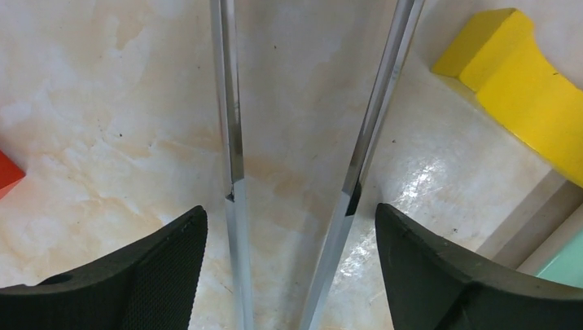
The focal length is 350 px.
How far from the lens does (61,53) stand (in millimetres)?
133

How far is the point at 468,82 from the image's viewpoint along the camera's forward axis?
4.28 inches

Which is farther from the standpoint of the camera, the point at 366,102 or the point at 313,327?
the point at 313,327

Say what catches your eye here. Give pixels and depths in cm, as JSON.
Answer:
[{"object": "yellow block", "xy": [543, 107], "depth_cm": 12.4}, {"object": "marbled beige table", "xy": [103, 70], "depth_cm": 13.5}, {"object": "tweezers", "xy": [227, 119], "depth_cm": 14.0}]

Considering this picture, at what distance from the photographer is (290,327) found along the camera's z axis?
0.572ft

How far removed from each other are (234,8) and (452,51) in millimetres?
79

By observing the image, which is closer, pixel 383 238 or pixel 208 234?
pixel 383 238

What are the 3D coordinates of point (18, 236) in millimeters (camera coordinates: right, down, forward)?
(-127, 33, 162)

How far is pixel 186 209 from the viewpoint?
0.505 ft

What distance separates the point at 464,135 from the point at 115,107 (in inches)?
5.48

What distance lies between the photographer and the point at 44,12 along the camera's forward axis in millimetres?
129

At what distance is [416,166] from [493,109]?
0.035 m

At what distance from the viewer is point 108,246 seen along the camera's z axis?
0.162m

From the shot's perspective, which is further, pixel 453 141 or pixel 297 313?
pixel 297 313

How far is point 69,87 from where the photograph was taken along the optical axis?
138mm

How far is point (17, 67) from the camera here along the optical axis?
136 mm

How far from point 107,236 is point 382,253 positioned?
0.122 m

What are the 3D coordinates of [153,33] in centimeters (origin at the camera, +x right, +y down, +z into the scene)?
(-5.1, -4.9, 13.0)
